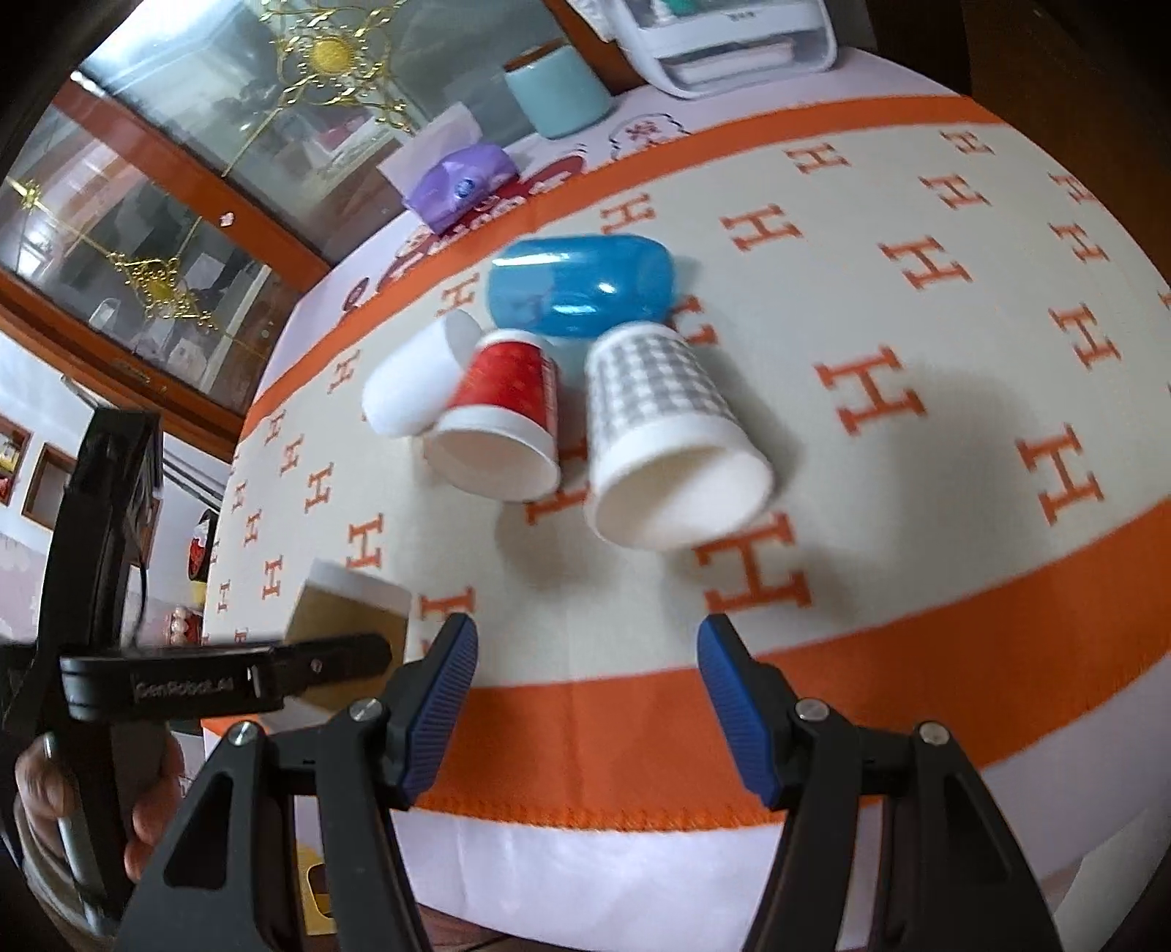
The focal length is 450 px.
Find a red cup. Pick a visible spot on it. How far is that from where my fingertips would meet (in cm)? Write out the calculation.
Where the fingertips would meet: at (590, 627), depth: about 12.9 cm
Red cup: at (498, 458), depth: about 22.9 cm
Forward = object depth - fingertip depth = 22.9 - 12.9 = 10.0 cm
Right of the fingertips: about -4.7 cm
Down from the fingertips: about -6.0 cm
Total distance = sqrt(forward^2 + right^2 + down^2) = sqrt(10.0^2 + (-4.7)^2 + (-6.0)^2) = 12.6 cm
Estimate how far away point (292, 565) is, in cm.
36.0
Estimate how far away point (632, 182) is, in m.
0.328
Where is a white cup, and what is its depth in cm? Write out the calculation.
Position in the image: (677, 474)
Edges: (679, 548), (680, 337)
Span in the image = sqrt((680 - 679)^2 + (548 - 337)^2) = 211 px
Physical span: about 9.5 cm
Depth = focal length * physical span / span in the image = 450 * 9.5 / 211 = 20.3 cm
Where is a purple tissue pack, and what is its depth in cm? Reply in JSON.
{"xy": [477, 170], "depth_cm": 41.5}
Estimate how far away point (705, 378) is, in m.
0.179
